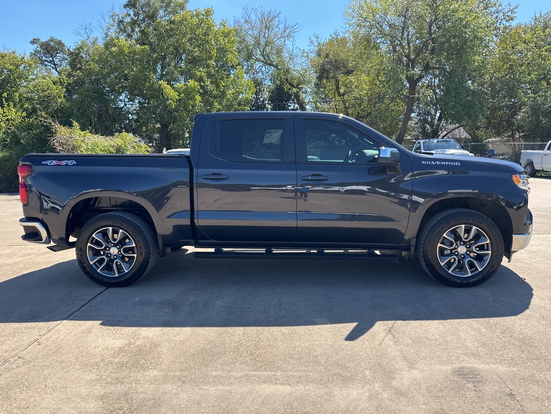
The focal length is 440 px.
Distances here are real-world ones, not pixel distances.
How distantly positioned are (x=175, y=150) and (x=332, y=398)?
869cm

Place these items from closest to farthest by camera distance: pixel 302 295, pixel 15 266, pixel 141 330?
pixel 141 330 < pixel 302 295 < pixel 15 266

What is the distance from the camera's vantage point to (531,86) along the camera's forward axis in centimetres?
3387

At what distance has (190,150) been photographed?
203 inches

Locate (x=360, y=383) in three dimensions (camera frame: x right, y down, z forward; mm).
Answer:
(602, 1247, 3105)

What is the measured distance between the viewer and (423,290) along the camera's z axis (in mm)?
4984

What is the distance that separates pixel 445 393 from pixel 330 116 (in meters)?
3.17

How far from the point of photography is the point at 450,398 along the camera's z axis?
2.92 m

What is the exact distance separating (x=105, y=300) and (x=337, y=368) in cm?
279

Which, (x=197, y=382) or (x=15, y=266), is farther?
(x=15, y=266)

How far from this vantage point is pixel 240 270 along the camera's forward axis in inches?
231

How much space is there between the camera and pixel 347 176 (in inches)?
194

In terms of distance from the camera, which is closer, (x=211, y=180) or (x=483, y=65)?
(x=211, y=180)

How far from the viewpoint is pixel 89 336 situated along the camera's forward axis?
3916mm

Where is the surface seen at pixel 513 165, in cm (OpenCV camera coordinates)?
(276, -47, 507)

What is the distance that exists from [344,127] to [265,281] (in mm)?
2075

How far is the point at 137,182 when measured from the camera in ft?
16.6

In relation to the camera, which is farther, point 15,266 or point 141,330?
point 15,266

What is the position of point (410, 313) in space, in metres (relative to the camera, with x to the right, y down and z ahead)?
(1.33, 1.05, 4.32)

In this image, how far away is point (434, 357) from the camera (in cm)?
346

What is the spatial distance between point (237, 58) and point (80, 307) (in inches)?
1155

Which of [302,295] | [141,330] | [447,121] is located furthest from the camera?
[447,121]

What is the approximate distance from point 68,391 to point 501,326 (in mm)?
3624
